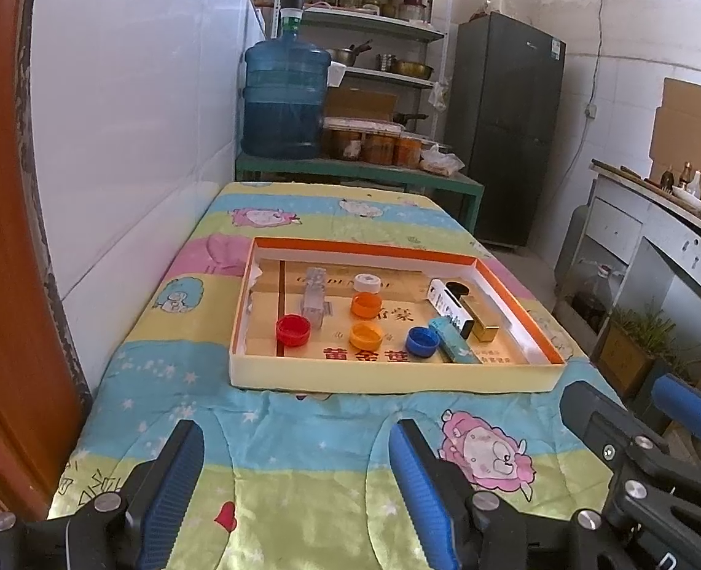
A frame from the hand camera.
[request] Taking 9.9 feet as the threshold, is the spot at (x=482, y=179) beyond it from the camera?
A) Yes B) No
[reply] B
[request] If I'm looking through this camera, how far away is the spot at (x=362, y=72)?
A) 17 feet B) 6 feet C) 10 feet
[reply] B
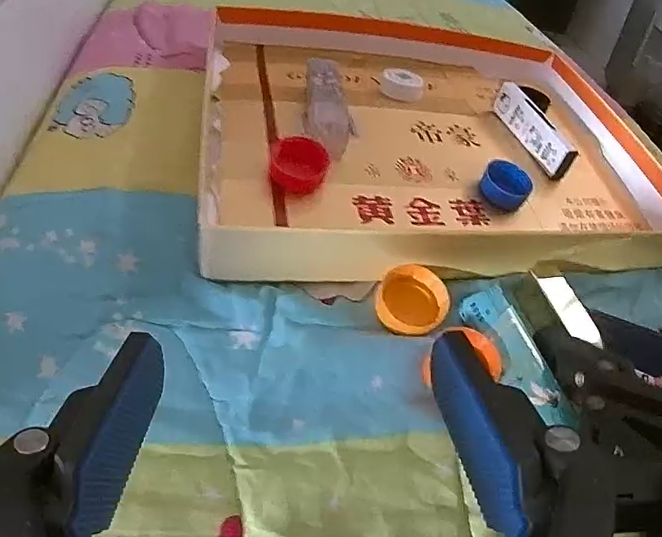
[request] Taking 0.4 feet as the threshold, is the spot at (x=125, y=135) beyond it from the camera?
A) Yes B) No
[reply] A
